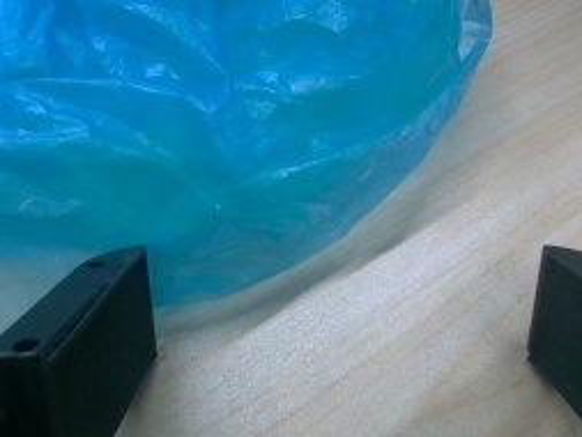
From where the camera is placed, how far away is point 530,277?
0.373 feet

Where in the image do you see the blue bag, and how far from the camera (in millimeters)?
[136, 111], 92 millimeters

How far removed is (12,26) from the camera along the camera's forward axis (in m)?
0.11

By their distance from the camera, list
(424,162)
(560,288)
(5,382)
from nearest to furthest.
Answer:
(5,382) < (560,288) < (424,162)

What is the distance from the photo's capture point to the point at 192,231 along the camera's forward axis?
0.327 ft

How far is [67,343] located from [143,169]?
0.124 feet

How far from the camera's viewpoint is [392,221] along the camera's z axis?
123 millimetres

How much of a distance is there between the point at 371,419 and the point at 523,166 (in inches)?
3.14

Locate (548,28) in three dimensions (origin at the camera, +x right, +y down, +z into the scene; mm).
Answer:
(87, -64, 168)

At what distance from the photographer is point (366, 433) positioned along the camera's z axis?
0.09m

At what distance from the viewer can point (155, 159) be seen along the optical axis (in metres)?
0.09

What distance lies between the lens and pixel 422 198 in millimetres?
127

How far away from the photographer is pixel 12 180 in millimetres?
89

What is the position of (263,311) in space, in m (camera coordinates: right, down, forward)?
(-0.006, 0.021, 0.109)

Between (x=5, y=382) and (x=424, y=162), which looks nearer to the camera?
(x=5, y=382)

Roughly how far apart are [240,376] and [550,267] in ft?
0.20

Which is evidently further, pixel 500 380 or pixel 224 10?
pixel 224 10
